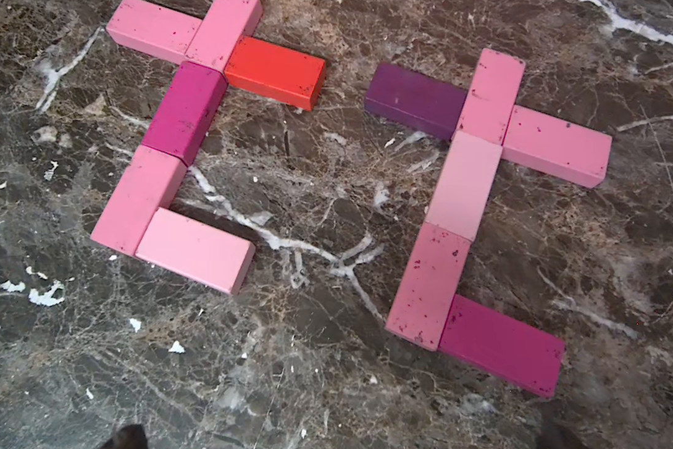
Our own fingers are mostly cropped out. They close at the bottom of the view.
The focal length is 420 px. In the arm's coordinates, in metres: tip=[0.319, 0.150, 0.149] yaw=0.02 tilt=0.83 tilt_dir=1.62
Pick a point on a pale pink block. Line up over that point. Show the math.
Pale pink block: at (205, 254)
Where the gripper would land: (347, 407)
Gap right in the image ≈ -0.081 m
Gap up in the image ≈ 0.074 m
Image right, in the arm's axes = (cos(yaw), sin(yaw)) = (cos(0.02), sin(0.02)) = (1.000, 0.020)
Image up, in the arm's axes = (-sin(yaw), cos(yaw)) = (-0.020, 1.000)
Move = gap right × image right + gap up × image up = -0.081 × (1.000, 0.020) + 0.074 × (-0.020, 1.000) = (-0.082, 0.072) m
Goal = tip + move = (0.319, 0.150) + (-0.082, 0.072) = (0.237, 0.222) m
Distance to move = √((-0.082)² + 0.072²) = 0.109 m
Lined up before moving (within 0.02 m)? 0.109 ≥ 0.02, so no
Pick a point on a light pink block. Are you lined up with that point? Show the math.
Light pink block: at (473, 156)
Where the gripper would land: (347, 407)
Gap right in the image ≈ 0.076 m
Gap up in the image ≈ 0.131 m
Image right, in the arm's axes = (cos(yaw), sin(yaw)) = (cos(0.02), sin(0.02)) = (1.000, 0.020)
Image up, in the arm's axes = (-sin(yaw), cos(yaw)) = (-0.020, 1.000)
Move = gap right × image right + gap up × image up = 0.076 × (1.000, 0.020) + 0.131 × (-0.020, 1.000) = (0.073, 0.133) m
Goal = tip + move = (0.319, 0.150) + (0.073, 0.133) = (0.392, 0.283) m
Distance to move = √(0.073² + 0.133²) = 0.152 m
Lined up (within 0.02 m)? 0.152 ≥ 0.02, so no
